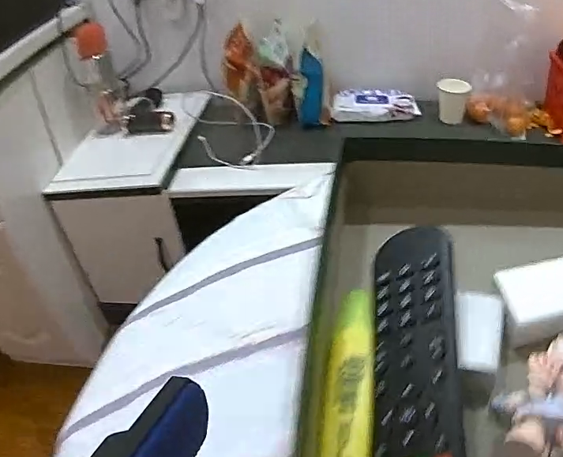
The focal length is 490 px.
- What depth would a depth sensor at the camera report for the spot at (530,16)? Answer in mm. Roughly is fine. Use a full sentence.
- The range from the camera to the spot at (530,16) is 814 mm.
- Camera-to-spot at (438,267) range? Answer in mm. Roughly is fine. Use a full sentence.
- In camera coordinates, the spot at (438,267) has a depth of 219 mm.
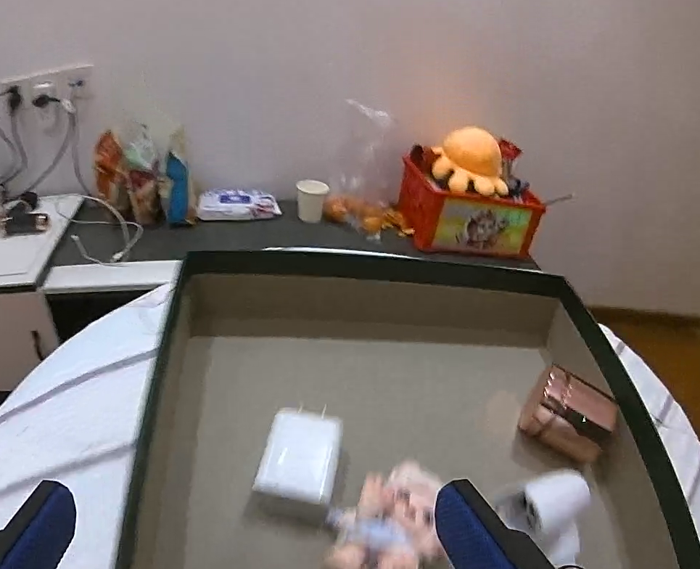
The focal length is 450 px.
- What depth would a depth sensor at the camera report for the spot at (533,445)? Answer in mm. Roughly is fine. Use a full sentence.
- The range from the camera to the spot at (533,445) is 259 mm.
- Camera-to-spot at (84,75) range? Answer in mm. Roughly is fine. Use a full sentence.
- In camera coordinates, the spot at (84,75) has a depth of 848 mm.
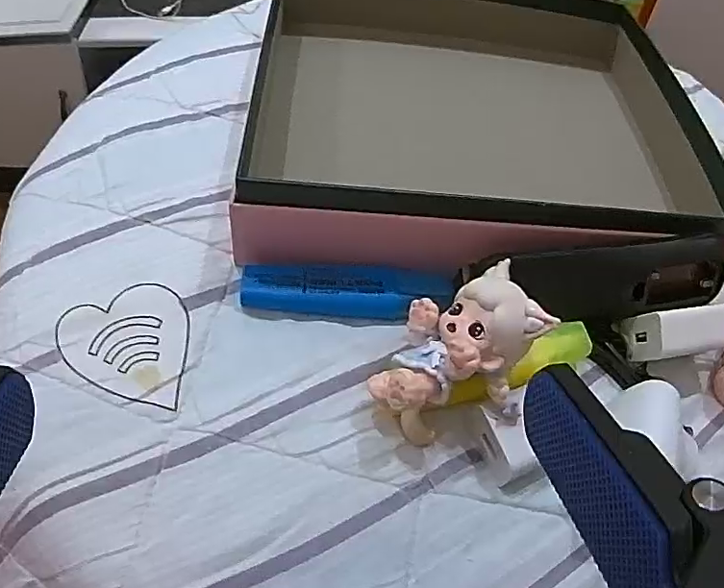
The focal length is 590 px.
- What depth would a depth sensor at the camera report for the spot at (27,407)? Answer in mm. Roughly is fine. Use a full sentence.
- The range from the camera to the spot at (27,407) is 100 mm.
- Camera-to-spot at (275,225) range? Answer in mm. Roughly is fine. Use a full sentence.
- In camera coordinates, the spot at (275,225) has a depth of 272 mm.
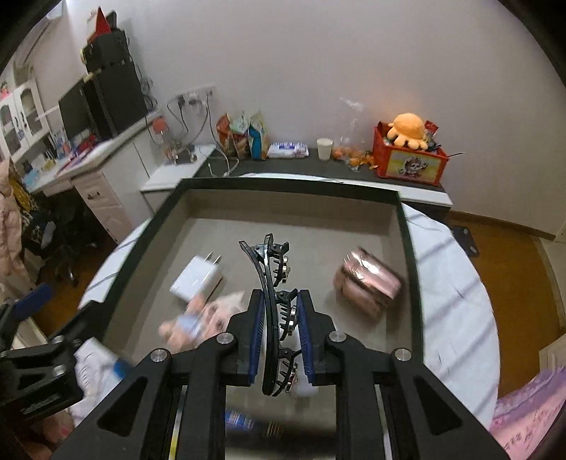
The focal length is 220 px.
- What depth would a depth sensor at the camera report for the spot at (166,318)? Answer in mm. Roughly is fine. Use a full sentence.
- The range from the camera to the spot at (166,318) is 204 mm.
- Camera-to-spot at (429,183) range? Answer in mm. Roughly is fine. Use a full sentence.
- In camera coordinates, the spot at (429,183) has a depth of 811 mm.
